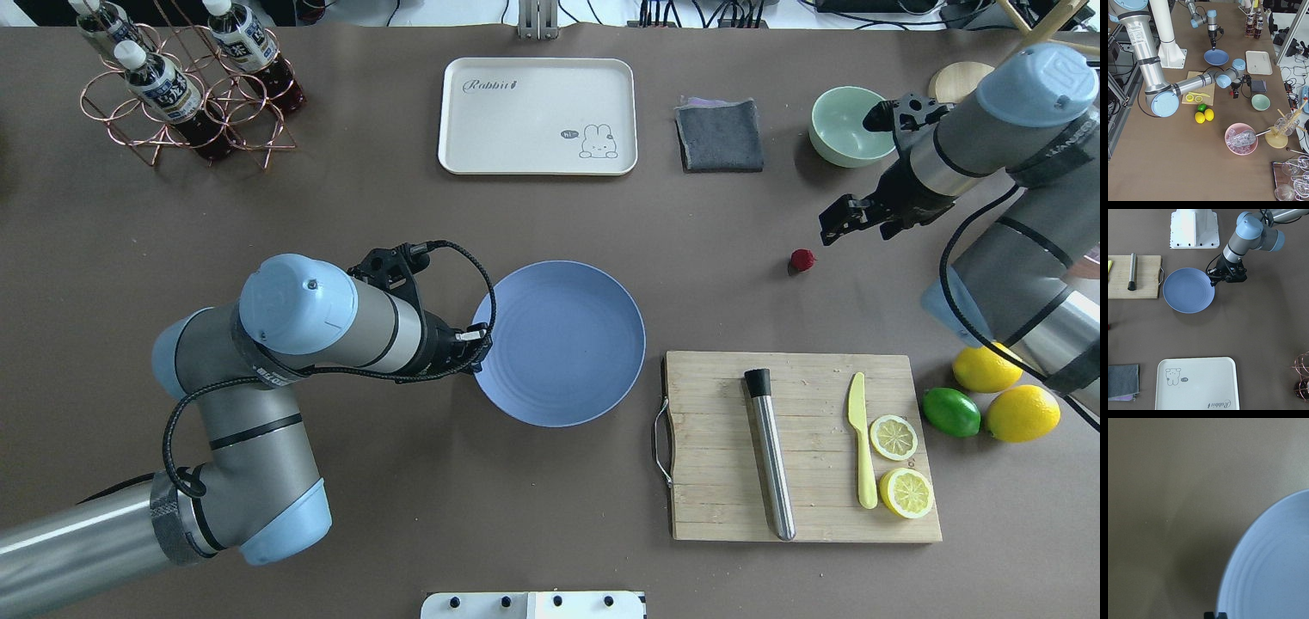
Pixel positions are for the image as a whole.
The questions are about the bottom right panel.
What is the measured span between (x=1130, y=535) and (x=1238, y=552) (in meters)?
0.102

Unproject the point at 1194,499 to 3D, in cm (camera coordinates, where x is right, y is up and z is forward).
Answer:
(-1.5, 2.0, 20.8)

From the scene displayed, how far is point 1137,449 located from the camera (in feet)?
0.607

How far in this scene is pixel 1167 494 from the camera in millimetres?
197

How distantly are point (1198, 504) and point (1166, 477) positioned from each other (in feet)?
0.142

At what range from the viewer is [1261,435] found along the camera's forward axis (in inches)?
9.42

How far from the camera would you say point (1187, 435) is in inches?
8.03

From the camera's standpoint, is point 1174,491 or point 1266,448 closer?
point 1174,491

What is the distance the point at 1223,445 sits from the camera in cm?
22.0

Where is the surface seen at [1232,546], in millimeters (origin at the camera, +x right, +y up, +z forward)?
(28, -33, 226)

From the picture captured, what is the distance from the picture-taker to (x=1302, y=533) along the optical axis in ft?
0.629

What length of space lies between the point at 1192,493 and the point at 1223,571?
9.5 cm

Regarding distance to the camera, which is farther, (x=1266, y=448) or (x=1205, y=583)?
(x=1266, y=448)

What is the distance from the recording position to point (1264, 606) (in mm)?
180

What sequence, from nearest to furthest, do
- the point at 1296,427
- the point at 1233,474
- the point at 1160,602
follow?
the point at 1160,602 → the point at 1233,474 → the point at 1296,427

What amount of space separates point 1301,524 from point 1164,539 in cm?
13.5

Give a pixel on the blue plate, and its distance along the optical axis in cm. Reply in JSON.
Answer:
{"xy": [1285, 560], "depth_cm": 18.7}

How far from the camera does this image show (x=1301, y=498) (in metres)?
0.177
